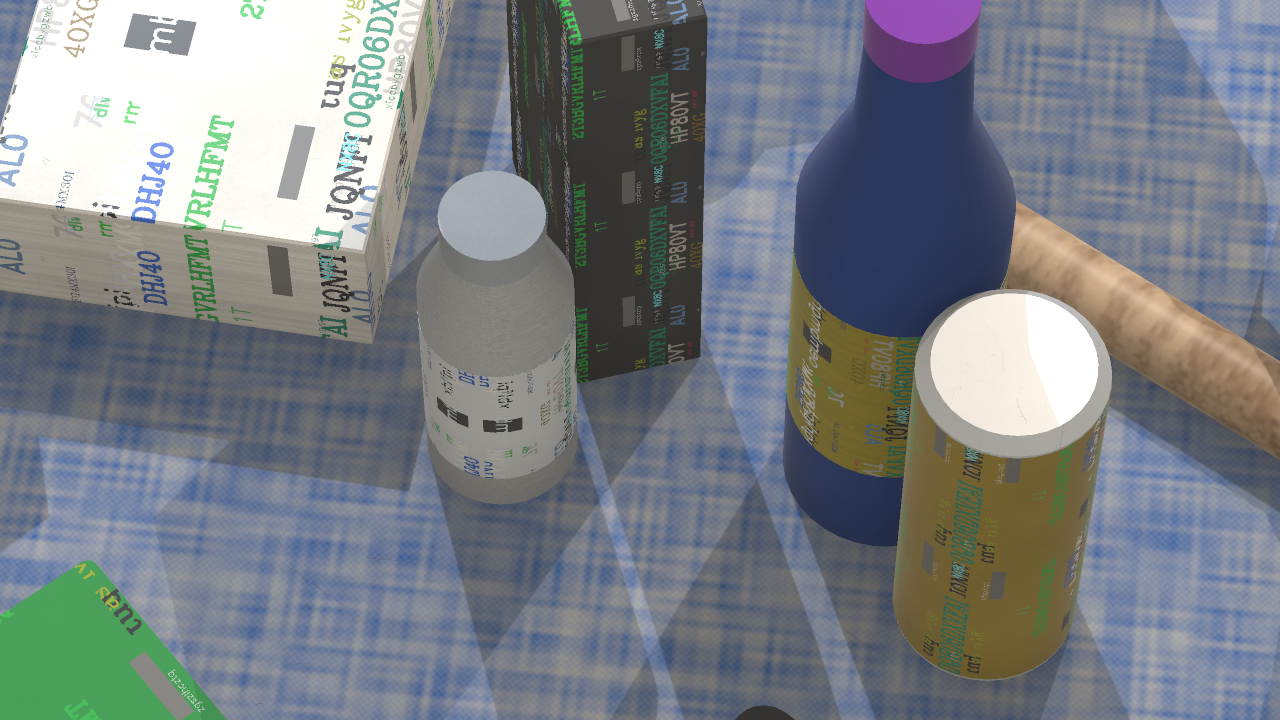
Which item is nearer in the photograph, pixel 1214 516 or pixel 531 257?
pixel 531 257

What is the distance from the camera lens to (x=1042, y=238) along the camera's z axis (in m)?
1.41

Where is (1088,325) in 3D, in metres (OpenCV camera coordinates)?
(0.121, -0.009, 1.267)

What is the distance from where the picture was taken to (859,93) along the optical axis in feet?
4.05

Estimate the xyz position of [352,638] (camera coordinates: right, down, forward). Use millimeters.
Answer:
(-84, 81, 1366)

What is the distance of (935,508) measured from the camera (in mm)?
1287

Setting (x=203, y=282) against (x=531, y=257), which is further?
(x=203, y=282)

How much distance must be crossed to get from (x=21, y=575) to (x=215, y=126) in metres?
0.14

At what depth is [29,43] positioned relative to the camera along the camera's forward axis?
1416 millimetres

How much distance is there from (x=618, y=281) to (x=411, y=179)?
4.25 inches

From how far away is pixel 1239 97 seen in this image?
1468mm

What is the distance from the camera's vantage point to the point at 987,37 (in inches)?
58.27

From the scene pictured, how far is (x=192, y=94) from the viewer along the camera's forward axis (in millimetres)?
1406

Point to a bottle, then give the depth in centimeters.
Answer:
(497, 343), 131.7 centimeters

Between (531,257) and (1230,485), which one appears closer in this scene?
(531,257)

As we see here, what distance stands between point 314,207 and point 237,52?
0.202 feet

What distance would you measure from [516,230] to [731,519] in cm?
13.7

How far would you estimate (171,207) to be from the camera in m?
1.38
